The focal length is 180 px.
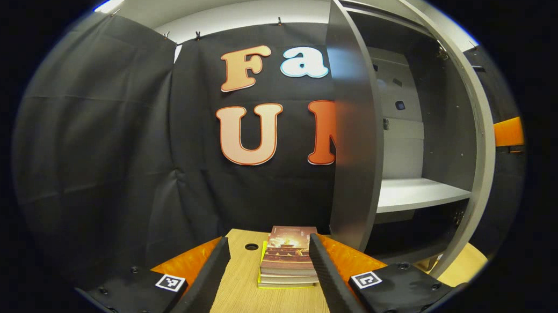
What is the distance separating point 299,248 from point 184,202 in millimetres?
645

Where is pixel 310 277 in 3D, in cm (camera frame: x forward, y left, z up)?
(36.5, -9.3, -38.3)

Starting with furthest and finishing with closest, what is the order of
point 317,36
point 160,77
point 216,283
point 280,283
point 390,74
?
1. point 317,36
2. point 160,77
3. point 390,74
4. point 280,283
5. point 216,283

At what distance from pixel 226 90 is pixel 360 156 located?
729 millimetres

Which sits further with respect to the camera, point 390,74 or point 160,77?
point 160,77

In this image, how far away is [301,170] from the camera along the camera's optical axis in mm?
765

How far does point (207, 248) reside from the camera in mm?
113

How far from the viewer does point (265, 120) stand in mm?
779

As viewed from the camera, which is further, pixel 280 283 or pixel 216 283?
pixel 280 283

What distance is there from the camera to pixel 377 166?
0.267 meters

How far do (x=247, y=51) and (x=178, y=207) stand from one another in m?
1.007

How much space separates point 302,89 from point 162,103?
27.68 inches

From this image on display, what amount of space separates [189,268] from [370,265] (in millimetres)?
118

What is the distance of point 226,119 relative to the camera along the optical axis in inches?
31.39

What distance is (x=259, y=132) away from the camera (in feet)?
2.603

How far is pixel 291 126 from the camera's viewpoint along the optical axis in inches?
30.14

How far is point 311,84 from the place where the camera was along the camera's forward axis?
75.3 cm

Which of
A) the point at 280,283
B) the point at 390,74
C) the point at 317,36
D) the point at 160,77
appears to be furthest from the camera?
the point at 317,36

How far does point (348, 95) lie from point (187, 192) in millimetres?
860

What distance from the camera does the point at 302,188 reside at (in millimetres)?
770

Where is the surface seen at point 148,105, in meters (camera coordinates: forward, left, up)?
(0.621, 0.616, 0.288)

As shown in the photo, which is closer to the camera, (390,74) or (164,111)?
(390,74)

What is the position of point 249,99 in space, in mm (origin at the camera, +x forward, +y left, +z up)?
(786, 136, 313)
